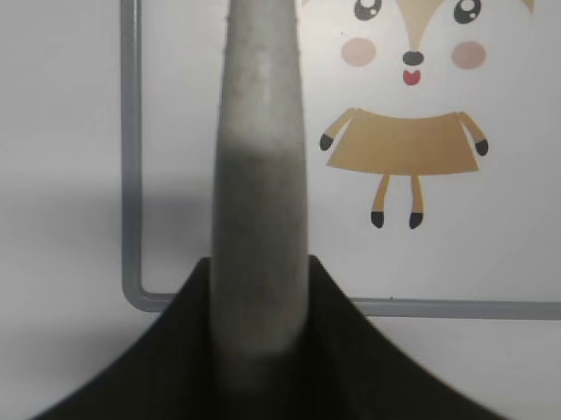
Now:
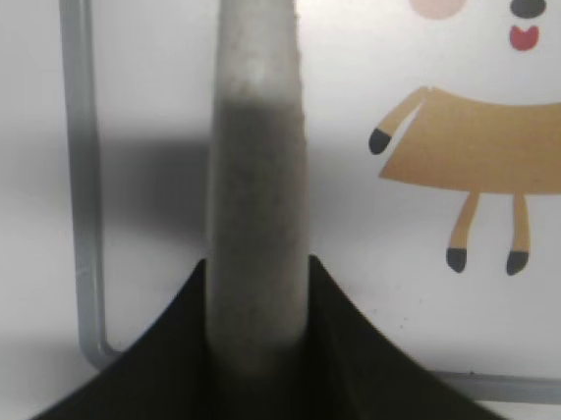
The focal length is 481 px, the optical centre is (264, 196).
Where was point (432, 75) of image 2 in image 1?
[357, 100]
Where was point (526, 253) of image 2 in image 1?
[421, 214]
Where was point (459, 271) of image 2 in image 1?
[379, 227]
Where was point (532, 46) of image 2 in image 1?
[417, 82]
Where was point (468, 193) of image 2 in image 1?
[382, 175]
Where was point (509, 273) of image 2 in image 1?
[411, 227]
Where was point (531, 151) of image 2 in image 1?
[420, 147]
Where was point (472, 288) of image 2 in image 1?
[388, 238]
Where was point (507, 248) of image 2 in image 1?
[409, 211]
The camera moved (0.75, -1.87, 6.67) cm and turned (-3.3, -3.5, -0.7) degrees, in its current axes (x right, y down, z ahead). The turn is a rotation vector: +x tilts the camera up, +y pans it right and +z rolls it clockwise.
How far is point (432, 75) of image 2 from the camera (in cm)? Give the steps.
Match in image 1: (357, 100)
Lens distortion: small
Corrected for the turn = (357, 100) rotated by (3.3, 3.5, 0.7) degrees = (391, 71)
Shift in x = 391 - 432 = -41 px
Pixels from centre = 391 - 264 = 127 px
Depth = (focal length × move right - pixels from centre × move ahead) / shift = (481 × 0.75 - 127 × 6.67) / (-41) = (360.75 - 847.09) / (-41) = -486.34 / (-41) = 11.9 cm
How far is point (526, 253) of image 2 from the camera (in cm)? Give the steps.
Match in image 1: (421, 214)
Lens distortion: small
Corrected for the turn = (421, 214) rotated by (3.3, 3.5, 0.7) degrees = (454, 189)
Shift in x = 454 - 526 = -72 px
Pixels from centre = 454 - 264 = 190 px
Depth = (focal length × move right - pixels from centre × move ahead) / shift = (481 × 0.75 - 190 × 6.67) / (-72) = (360.75 - 1267.3) / (-72) = -906.55 / (-72) = 12.6 cm
